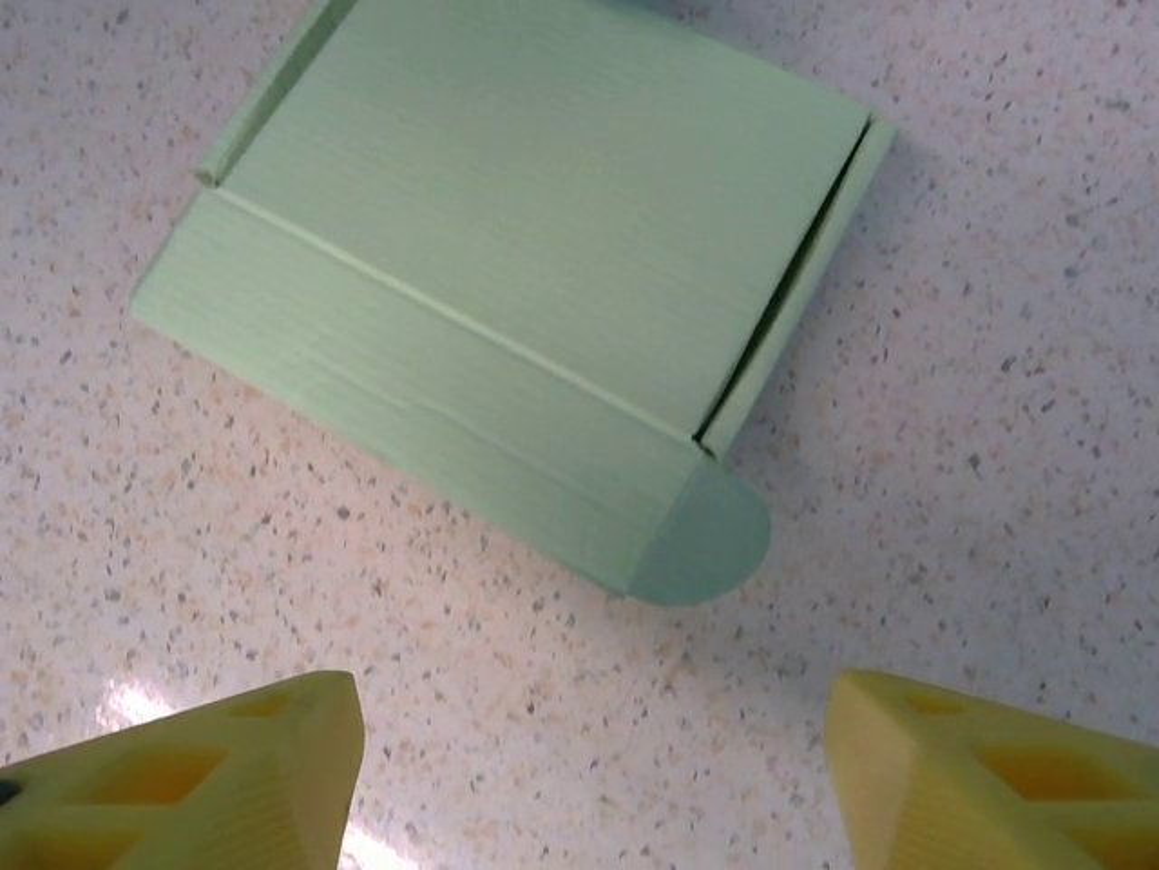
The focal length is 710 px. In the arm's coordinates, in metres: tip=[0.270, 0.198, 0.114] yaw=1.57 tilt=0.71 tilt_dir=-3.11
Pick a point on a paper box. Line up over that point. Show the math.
Paper box: pixel (517, 240)
Where the gripper would land: (601, 662)
Error right in the picture ≈ -0.020 m
Error up in the picture ≈ 0.104 m
Picture right, in the arm's axes = (cos(yaw), sin(yaw)) = (cos(1.57), sin(1.57)) = (0.001, 1.000)
Picture up, in the arm's axes = (-sin(yaw), cos(yaw)) = (-1.000, 0.001)
Move = error right * picture right + error up * picture up = -0.020 * (0.001, 1.000) + 0.104 * (-1.000, 0.001) = (-0.104, -0.020) m
New position = tip + move = (0.270, 0.198) + (-0.104, -0.020) = (0.166, 0.178) m
Distance to move = sqrt((-0.104)^2 + (-0.020)^2) = 0.106 m
Lined up before moving (within 0.02 m)? 0.106 >= 0.02, so no
